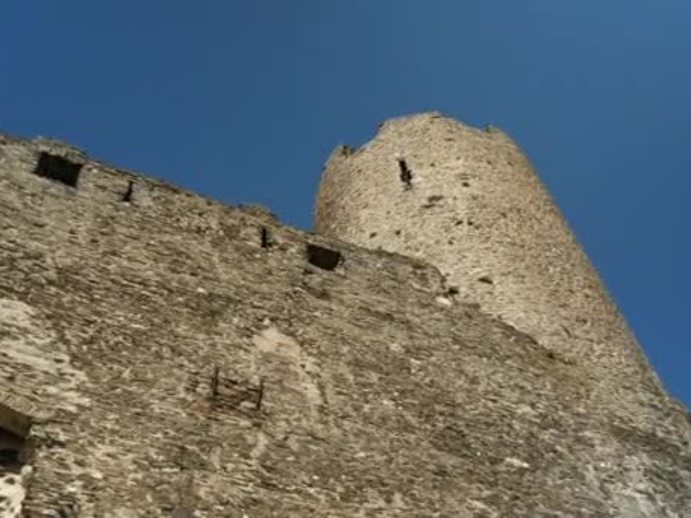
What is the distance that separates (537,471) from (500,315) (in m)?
2.40

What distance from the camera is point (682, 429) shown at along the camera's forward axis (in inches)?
353

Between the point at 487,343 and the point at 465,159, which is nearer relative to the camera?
the point at 487,343

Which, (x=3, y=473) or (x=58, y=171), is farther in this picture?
(x=58, y=171)

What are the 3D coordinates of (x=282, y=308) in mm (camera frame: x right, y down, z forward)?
(-576, 451, 7766)

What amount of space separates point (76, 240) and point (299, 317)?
208 centimetres

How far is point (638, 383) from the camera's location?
927 cm

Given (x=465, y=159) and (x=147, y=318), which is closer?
(x=147, y=318)

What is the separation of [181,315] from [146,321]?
0.35 metres

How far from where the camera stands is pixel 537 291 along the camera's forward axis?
391 inches

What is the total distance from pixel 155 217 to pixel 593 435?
4.71 metres

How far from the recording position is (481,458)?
7.33 metres

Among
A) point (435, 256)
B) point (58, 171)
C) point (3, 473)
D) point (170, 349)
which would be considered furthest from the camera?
point (435, 256)

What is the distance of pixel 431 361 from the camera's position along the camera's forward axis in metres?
8.11

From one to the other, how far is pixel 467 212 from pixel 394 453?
4.82 meters

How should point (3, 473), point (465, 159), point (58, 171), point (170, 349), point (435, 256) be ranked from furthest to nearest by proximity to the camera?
point (465, 159)
point (435, 256)
point (58, 171)
point (170, 349)
point (3, 473)

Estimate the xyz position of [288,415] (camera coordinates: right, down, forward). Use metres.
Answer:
(-0.45, 1.25, 6.76)

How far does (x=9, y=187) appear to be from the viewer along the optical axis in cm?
745

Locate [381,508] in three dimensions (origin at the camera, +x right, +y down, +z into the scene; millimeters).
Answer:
(268, 1878, 6395)

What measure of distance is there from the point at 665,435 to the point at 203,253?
199 inches

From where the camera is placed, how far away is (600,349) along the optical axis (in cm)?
950

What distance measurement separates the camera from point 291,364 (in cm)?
724

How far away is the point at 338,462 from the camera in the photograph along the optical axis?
6.59 meters
